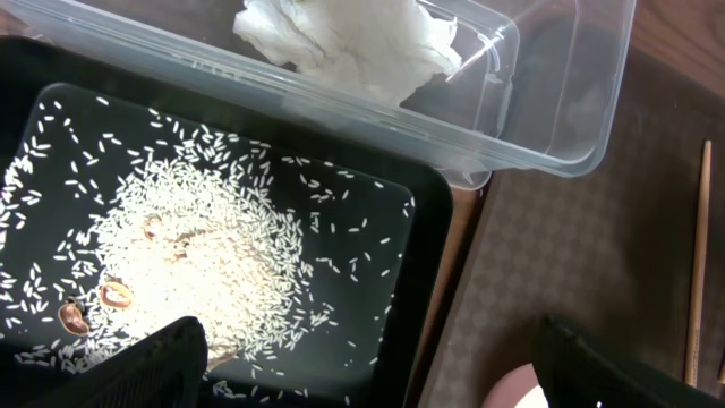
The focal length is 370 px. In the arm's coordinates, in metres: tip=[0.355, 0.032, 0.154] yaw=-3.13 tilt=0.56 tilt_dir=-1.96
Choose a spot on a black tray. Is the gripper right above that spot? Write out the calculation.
Black tray: at (39, 66)
Where the gripper would land: (307, 266)
Error right in the picture ≈ -0.154 m
Error up in the picture ≈ 0.115 m
Picture right, in the arm's axes = (cos(yaw), sin(yaw)) = (cos(-3.13), sin(-3.13)) = (-1.000, -0.012)
Picture up, in the arm's axes = (-sin(yaw), cos(yaw)) = (0.012, -1.000)
Move = error right * picture right + error up * picture up = -0.154 * (-1.000, -0.012) + 0.115 * (0.012, -1.000) = (0.155, -0.113) m
Target = tip + move = (0.355, 0.032) + (0.155, -0.113) = (0.510, -0.081) m
Distance to move = sqrt(0.155^2 + (-0.113)^2) = 0.192 m
Lined up (within 0.02 m)? 0.192 >= 0.02, so no
